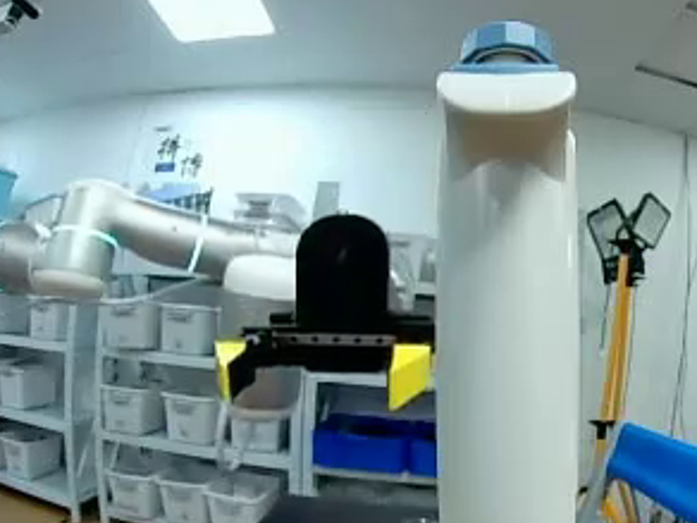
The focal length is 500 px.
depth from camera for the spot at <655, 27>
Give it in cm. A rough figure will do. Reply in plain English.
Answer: I'd say 183cm.
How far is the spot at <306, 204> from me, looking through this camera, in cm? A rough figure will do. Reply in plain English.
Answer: 290cm, roughly.
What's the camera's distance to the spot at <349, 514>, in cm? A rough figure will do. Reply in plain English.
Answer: About 90cm from the camera.
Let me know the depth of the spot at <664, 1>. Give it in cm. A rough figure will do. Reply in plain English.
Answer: Its depth is about 163cm.
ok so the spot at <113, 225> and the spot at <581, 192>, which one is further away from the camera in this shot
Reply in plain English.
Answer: Farther: the spot at <581, 192>
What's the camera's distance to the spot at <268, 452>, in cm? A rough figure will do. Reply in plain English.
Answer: About 225cm from the camera.
